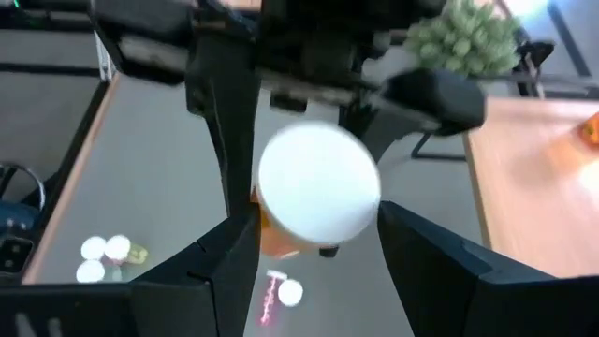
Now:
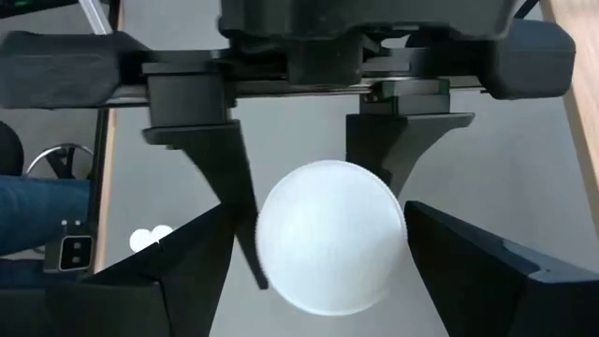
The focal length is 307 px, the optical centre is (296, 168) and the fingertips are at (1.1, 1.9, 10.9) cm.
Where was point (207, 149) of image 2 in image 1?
[228, 115]
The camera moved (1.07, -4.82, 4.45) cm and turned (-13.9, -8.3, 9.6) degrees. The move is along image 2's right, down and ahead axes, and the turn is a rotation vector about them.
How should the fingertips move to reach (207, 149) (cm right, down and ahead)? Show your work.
Match in image 1: (228, 115)
Lens distortion: small
With the camera's turn undone = (228, 115) rotated by (13.9, 8.3, -9.6) degrees = (256, 45)
Disparity in y = 45 − 149 = -104 px
Pixels from centre = 45 − 168 = -123 px
Depth = (focal length × move down − pixels from centre × move ahead) / disparity = (307 × (-4.82) − (-123) × 4.45) / (-104) = (-1479.74 − (-547.35)) / (-104) = -932.39 / (-104) = 9.0 cm
Right of the camera = (x − centre x) × depth / focal length = (207 − 296) × 9.0 / 307 = -2.6 cm
Down from the camera = (y − centre y) × depth / focal length = (149 − 168) × 9.0 / 307 = -0.6 cm
Offset = (right, down, depth) − fingertips = (-2.6, -0.6, 9.0) − (1.1, 1.9, 10.9) = (-3.7, -2.5, -1.9) cm
If I closed now, would that point be between the fingertips? no
